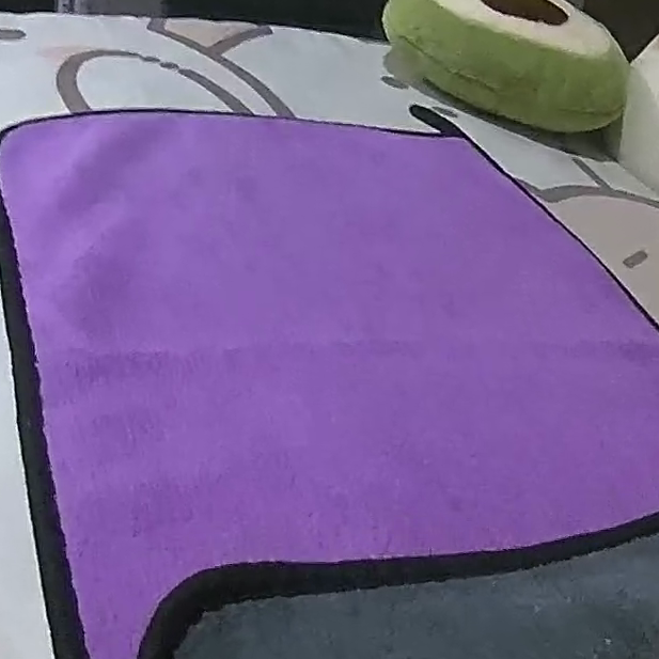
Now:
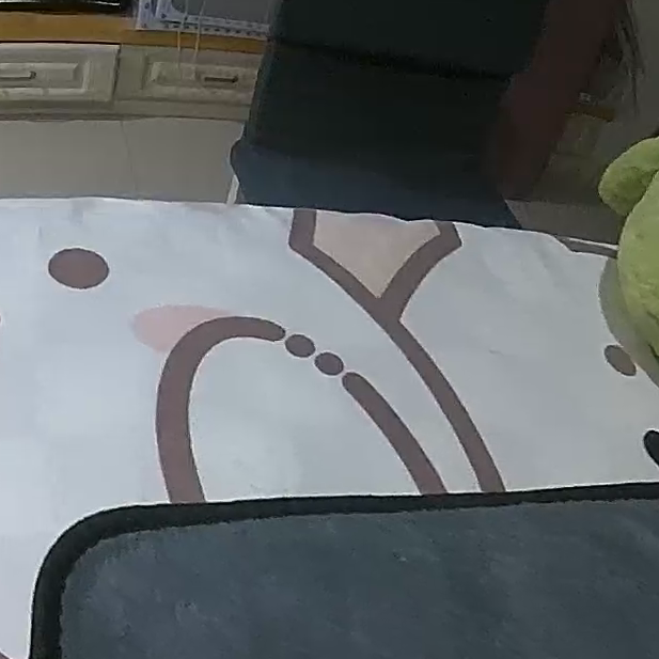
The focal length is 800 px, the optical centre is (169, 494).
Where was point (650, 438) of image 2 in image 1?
[412, 108]
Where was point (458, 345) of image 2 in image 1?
[262, 66]
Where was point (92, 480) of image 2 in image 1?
[15, 98]
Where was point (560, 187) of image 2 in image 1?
hidden
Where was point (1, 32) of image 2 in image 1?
out of view
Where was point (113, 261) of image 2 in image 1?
[29, 34]
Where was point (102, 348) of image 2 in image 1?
[21, 60]
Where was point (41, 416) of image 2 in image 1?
out of view
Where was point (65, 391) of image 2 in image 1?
out of view
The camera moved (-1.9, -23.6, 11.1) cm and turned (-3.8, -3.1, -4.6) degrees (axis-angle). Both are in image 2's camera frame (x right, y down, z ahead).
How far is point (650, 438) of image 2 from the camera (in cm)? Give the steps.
Match in image 1: (412, 108)
Lens distortion: too large to triangulate
Depth by eye ≈ 31.3 cm
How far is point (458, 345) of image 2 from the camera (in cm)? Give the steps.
Match in image 1: (262, 66)
Lens distortion: too large to triangulate
Depth by eye ≈ 32.8 cm
